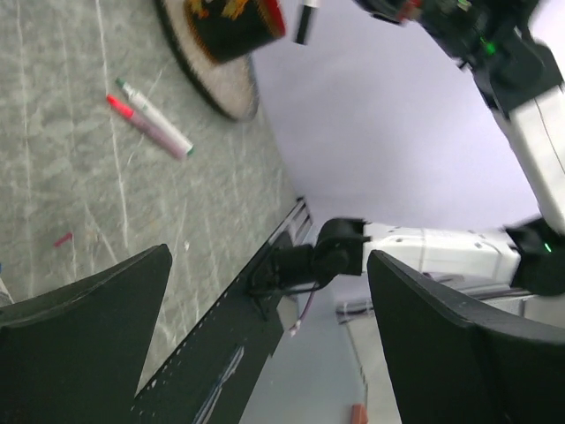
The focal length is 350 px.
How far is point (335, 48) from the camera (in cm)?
70.1
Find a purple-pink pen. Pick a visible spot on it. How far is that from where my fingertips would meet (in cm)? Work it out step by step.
Where the fingertips would meet: at (267, 255), depth ≈ 14.9 cm
Purple-pink pen: at (138, 121), depth ≈ 33.3 cm
Ahead = object depth − fingertip depth = 33.3 − 14.9 = 18.4 cm
Right of the fingertips ≈ -13.3 cm
Down from the fingertips ≈ -10.7 cm
Total distance = √(ahead² + right² + down²) = √(18.4² + (-13.3)² + (-10.7)²) = 25.1 cm
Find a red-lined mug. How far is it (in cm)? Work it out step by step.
Position in the image: (230, 28)
Opposite edges: (192, 32), (284, 32)
Apparent span = 284 − 192 = 92 px
Real span ≈ 12.6 cm
Depth = focal length × real span / apparent span = 350 × 12.6 / 92 = 47.9 cm
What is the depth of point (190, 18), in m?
0.47
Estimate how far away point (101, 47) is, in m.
0.32
